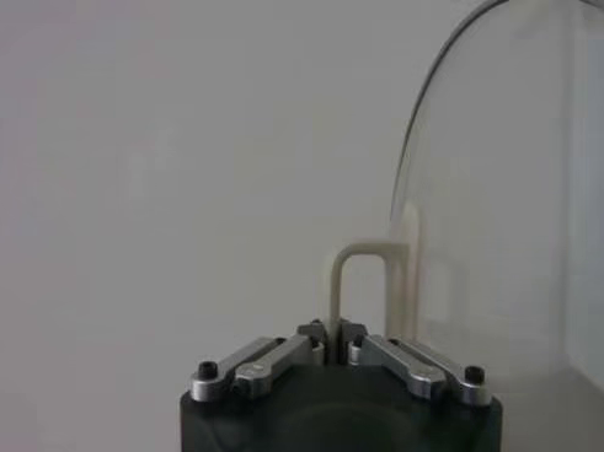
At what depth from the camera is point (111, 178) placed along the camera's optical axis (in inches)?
25.96

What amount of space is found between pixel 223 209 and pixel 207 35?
258 mm

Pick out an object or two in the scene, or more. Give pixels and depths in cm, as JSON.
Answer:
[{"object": "handle", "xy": [359, 276], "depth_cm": 61.4}]

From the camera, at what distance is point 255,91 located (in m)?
0.601

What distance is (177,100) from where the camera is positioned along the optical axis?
622mm

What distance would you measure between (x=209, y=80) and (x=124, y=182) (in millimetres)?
213

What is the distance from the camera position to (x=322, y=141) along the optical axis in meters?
0.595

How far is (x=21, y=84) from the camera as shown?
66.0 cm

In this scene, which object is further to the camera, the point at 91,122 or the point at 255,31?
the point at 91,122

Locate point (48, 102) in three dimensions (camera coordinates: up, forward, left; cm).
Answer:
(19.8, 65.7, 40.6)

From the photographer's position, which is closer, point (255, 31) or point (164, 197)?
point (255, 31)

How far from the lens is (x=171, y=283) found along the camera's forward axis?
0.669 meters

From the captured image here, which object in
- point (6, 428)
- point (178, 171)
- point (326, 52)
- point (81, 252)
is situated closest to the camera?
point (326, 52)

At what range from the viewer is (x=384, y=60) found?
56.4cm

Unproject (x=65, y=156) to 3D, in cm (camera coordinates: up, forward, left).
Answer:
(11.3, 66.8, 38.5)

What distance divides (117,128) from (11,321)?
405 millimetres

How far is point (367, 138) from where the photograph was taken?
22.97 inches

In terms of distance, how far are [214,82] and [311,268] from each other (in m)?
0.316
